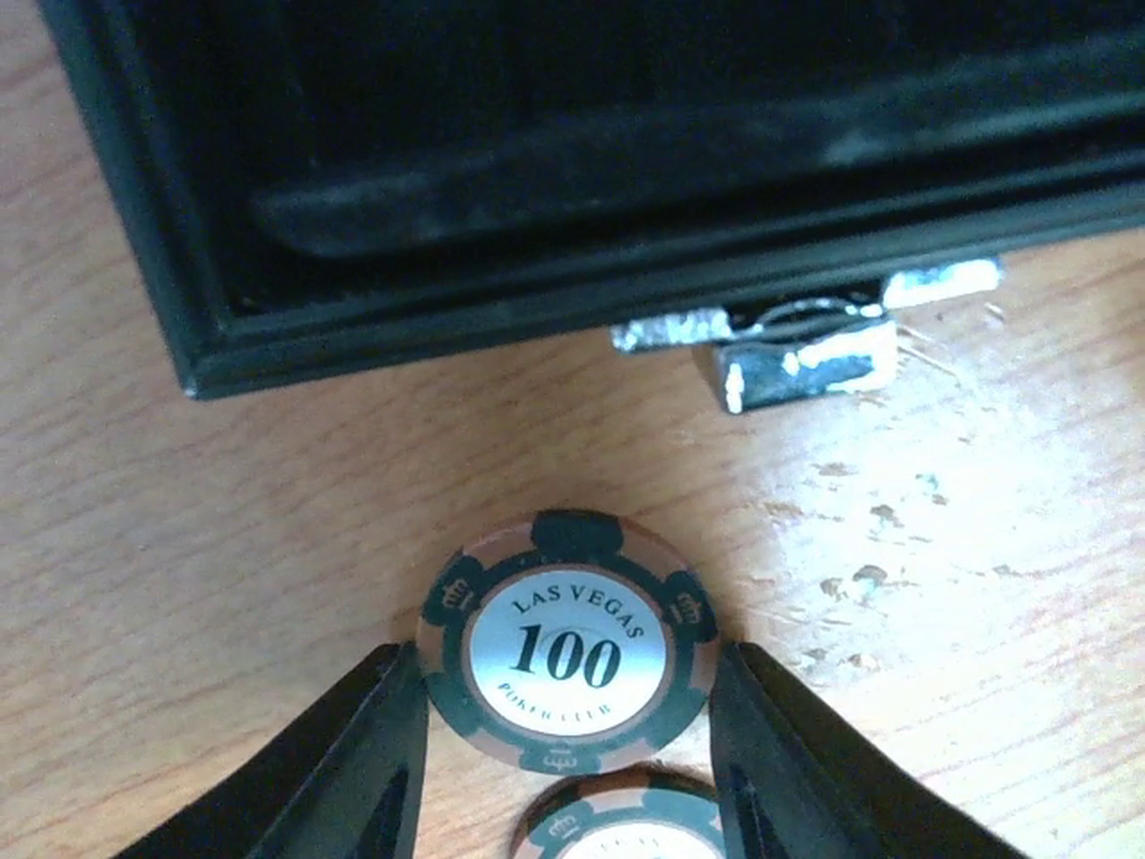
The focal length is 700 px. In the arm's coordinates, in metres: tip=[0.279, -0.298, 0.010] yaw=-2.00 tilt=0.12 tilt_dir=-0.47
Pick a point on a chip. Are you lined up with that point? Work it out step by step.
Chip: pixel (569, 643)
Going straight down, the gripper lands at: (571, 685)
Gap right in the image ≈ -0.001 m
Gap up in the image ≈ 0.009 m
Image right, in the arm's axes = (cos(yaw), sin(yaw)) = (cos(-2.00), sin(-2.00)) = (-0.416, -0.909)
Image up, in the arm's axes = (-sin(yaw), cos(yaw)) = (0.909, -0.416)
Move = gap right × image right + gap up × image up = -0.001 × (-0.416, -0.909) + 0.009 × (0.909, -0.416) = (0.009, -0.003) m
Goal = tip + move = (0.279, -0.298) + (0.009, -0.003) = (0.288, -0.301) m
Distance to move = √(0.009² + (-0.003)²) = 0.009 m
Lined up (within 0.02 m)? 0.009 < 0.02, so yes
